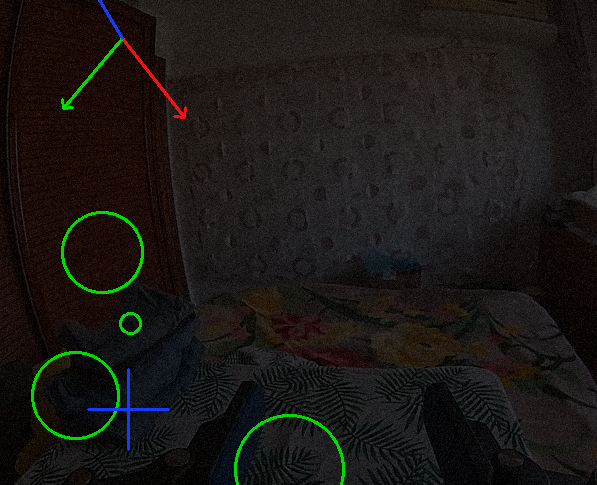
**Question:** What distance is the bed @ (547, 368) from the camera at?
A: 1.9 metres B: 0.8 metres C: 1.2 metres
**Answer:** B

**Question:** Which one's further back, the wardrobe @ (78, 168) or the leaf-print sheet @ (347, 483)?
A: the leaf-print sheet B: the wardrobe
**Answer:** B

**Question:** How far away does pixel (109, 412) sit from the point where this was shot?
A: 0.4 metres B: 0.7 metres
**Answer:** A

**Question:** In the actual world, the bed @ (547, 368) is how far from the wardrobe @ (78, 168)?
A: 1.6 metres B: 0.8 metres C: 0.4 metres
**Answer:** A

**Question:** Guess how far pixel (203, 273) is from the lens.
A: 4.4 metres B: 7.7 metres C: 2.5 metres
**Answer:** C

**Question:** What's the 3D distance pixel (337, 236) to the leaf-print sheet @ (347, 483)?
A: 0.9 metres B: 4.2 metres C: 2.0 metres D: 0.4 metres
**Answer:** C

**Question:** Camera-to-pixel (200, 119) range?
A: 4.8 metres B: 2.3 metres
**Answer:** B

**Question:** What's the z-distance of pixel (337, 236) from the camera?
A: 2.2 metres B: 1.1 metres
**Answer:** A

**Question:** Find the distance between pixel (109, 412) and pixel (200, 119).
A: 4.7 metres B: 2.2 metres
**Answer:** B

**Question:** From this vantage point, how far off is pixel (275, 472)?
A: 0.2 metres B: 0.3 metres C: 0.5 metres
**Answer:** B

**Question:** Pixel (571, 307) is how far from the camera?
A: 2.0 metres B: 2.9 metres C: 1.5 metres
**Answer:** C

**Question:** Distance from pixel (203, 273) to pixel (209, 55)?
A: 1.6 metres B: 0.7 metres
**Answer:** A

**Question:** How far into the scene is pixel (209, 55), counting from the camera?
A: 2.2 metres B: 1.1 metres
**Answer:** A

